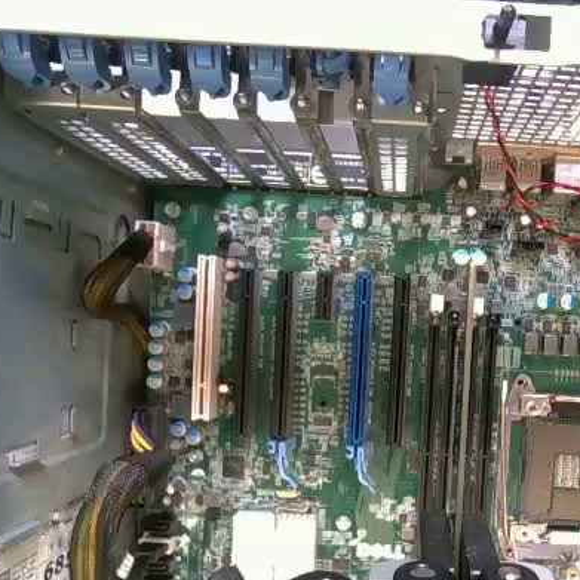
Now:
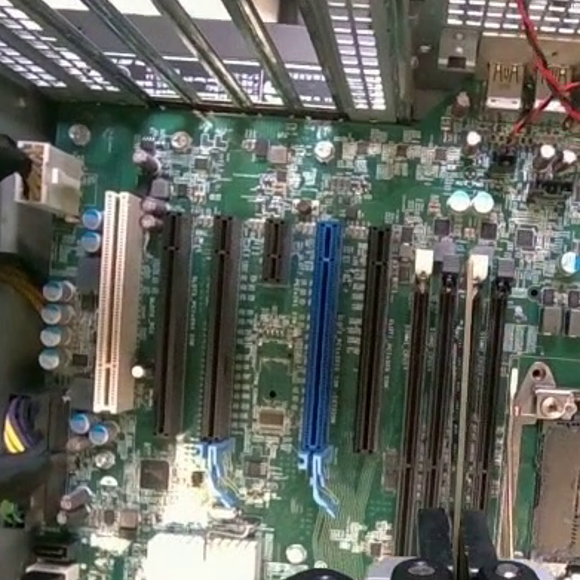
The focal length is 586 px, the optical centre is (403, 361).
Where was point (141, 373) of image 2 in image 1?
[226, 389]
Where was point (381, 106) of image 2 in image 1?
[403, 187]
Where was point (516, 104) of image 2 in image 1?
[502, 186]
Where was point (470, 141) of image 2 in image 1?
[469, 214]
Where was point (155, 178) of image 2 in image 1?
[230, 242]
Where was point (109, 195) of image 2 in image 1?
[200, 257]
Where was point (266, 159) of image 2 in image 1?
[315, 226]
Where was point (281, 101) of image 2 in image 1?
[325, 182]
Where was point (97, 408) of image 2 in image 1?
[194, 417]
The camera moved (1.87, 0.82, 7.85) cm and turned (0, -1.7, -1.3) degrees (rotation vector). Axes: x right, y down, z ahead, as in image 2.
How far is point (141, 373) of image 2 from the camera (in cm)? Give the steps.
Same point in image 1: (226, 389)
Lens distortion: small
Corrected for the turn = (226, 389) rotated by (0, 1.7, 1.3) degrees = (244, 385)
Disparity in x = 244 − 141 = 103 px
Pixels from centre = 244 − 403 = -159 px
Depth = (focal length × move right − pixels from centre × move ahead) ÷ disparity = (586 × 1.87 − (-159) × 7.85) ÷ 103 = (1095.82 − (-1248.15)) ÷ 103 = 2343.97 ÷ 103 = 22.8 cm
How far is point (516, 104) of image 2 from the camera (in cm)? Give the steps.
Same point in image 1: (502, 186)
Lens distortion: small
Corrected for the turn = (502, 186) rotated by (0, 1.7, 1.3) degrees = (524, 188)
Disparity in y = 188 − 104 = 84 px
Pixels from centre = 188 − 361 = -173 px
Depth = (focal length × move down − pixels from centre × move ahead) ÷ disparity = (586 × 0.82 − (-173) × 7.85) ÷ 84 = (480.52 − (-1358.05)) ÷ 84 = 1838.57 ÷ 84 = 21.9 cm
